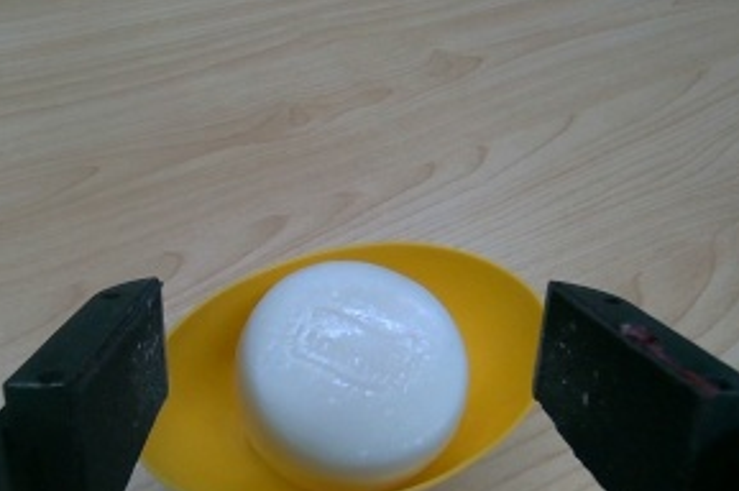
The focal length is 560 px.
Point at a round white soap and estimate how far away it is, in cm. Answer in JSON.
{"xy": [354, 372], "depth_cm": 14.7}
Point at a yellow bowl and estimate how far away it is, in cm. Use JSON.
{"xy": [200, 456], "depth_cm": 15.8}
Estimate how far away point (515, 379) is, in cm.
16.6
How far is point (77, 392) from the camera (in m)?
0.07
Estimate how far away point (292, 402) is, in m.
0.14
